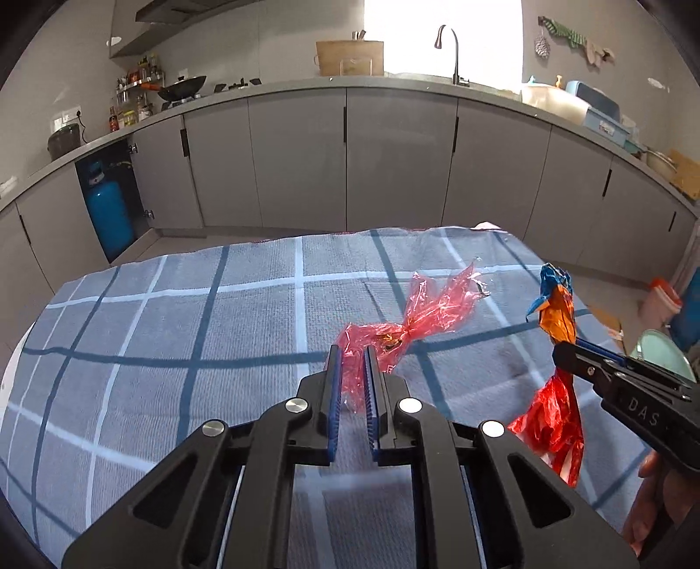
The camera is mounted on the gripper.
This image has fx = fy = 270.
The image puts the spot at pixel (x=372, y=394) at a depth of 8.4 centimetres.
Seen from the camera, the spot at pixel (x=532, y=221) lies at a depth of 102.0 centimetres.
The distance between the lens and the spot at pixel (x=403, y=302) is 27.9 centimetres.
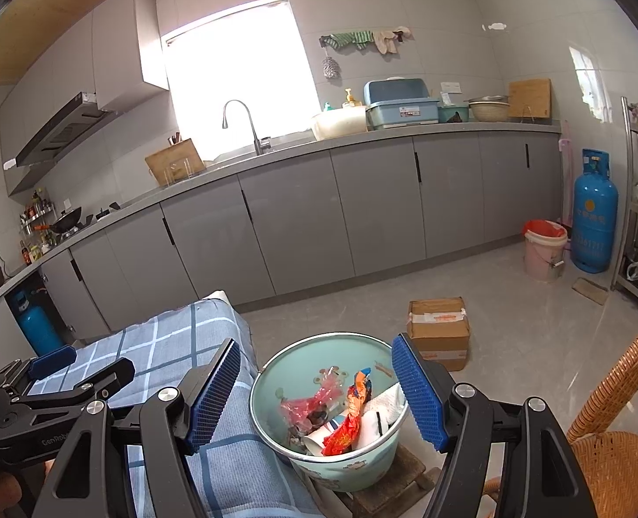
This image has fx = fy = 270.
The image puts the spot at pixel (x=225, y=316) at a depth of 55.7 centimetres.
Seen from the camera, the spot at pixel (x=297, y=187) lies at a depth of 119.8 centimetres.
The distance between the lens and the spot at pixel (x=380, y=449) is 25.1 centimetres.
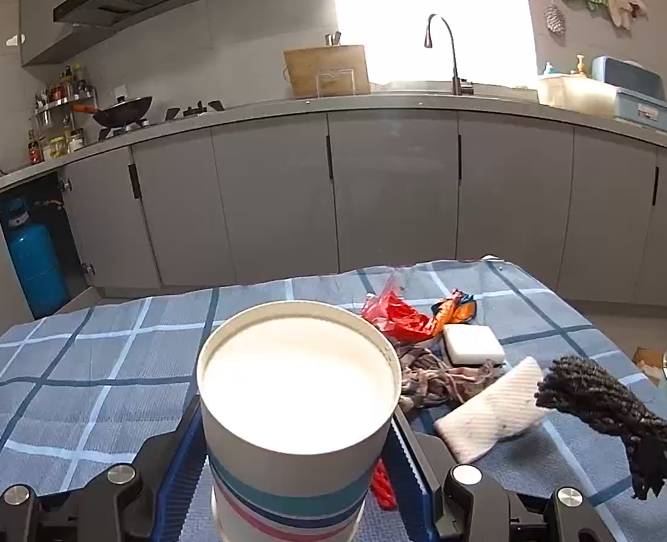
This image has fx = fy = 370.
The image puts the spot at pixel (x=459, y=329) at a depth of 35.5 centimetres.
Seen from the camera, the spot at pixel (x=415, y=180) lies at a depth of 120.5 centimetres.
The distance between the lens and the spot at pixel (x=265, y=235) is 138.7 centimetres.
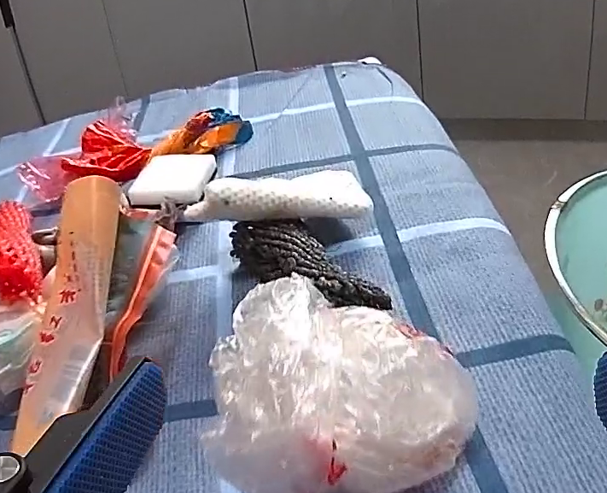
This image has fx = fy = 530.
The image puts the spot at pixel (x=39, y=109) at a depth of 159.1 centimetres.
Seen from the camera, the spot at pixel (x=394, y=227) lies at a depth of 33.2 centimetres.
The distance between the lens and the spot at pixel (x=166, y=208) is 35.8 centimetres.
